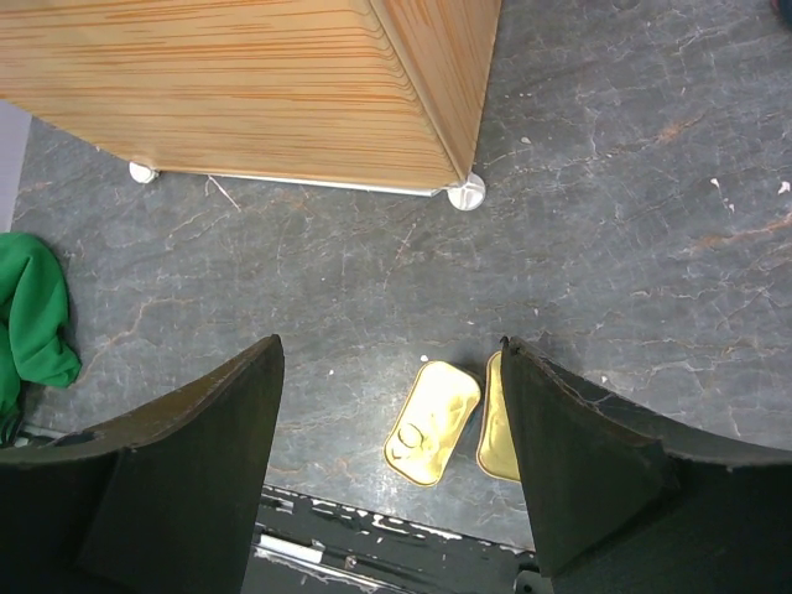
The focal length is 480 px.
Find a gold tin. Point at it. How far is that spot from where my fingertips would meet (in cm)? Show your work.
Where the fingertips would meet: at (389, 353), depth ~ 14.9 cm
Gold tin: at (443, 396), depth ~ 40.0 cm
Forward = object depth - fingertip depth = 40.0 - 14.9 = 25.1 cm
Right of the fingertips ~ 4.1 cm
Down from the fingertips ~ 6.4 cm
Total distance = sqrt(forward**2 + right**2 + down**2) = sqrt(25.1**2 + 4.1**2 + 6.4**2) = 26.2 cm
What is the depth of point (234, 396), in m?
0.102
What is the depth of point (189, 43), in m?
0.281
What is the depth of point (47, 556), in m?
0.052
